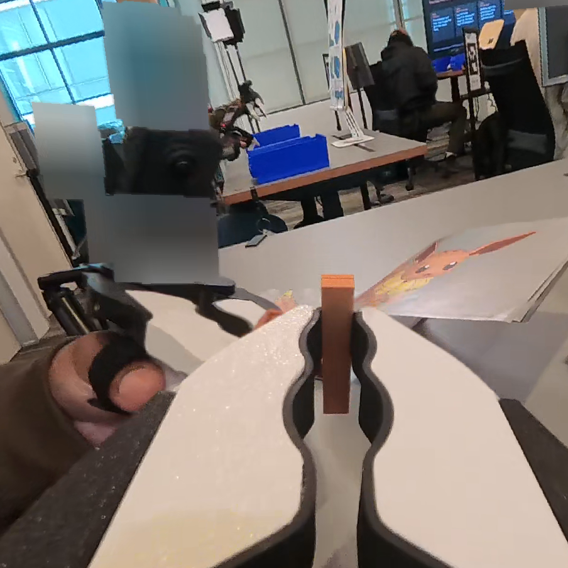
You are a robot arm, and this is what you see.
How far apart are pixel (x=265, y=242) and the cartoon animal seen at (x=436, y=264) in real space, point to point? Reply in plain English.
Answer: Best guess: 444 mm.
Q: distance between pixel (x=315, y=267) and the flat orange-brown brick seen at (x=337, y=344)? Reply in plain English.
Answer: About 459 mm apart.
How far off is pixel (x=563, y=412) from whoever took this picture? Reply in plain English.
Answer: Roughly 252 mm.
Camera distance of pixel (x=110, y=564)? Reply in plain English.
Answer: Maybe 64 mm.
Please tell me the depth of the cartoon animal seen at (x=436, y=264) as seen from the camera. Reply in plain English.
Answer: Depth: 323 mm.
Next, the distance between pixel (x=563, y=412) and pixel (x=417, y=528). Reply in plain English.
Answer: Estimated: 233 mm.
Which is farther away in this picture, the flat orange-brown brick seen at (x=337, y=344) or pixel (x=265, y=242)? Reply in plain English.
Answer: Pixel (x=265, y=242) is further.
